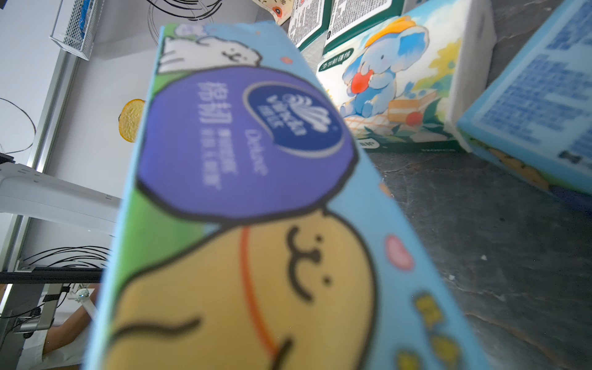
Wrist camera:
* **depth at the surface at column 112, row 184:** 62.7 centimetres
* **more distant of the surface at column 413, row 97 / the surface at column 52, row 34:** the surface at column 52, row 34
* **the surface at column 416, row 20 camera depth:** 14.6 centimetres
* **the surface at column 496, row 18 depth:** 16.1 centimetres
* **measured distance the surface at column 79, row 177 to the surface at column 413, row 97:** 81.0 centimetres
